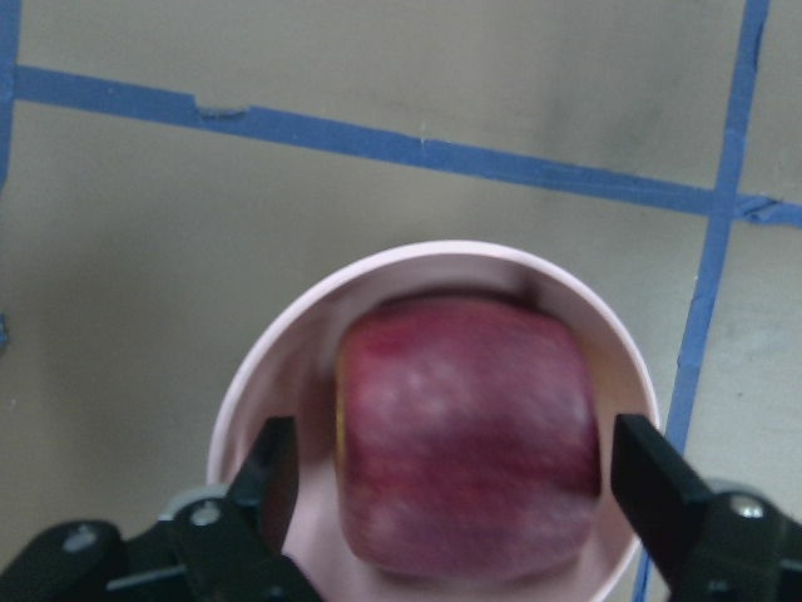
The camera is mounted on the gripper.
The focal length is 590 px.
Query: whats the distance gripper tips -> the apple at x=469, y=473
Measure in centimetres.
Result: around 1.8 cm
